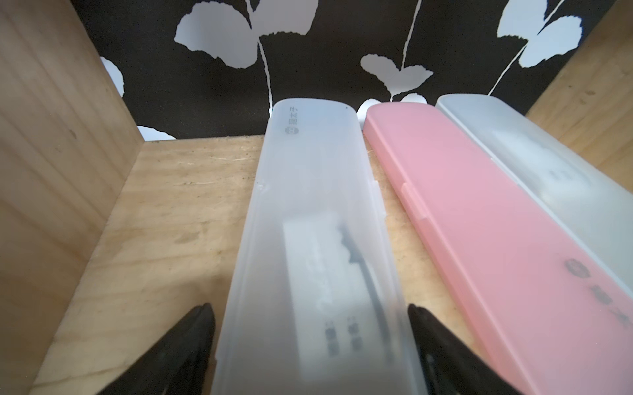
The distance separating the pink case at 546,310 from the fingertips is 10.0 cm.
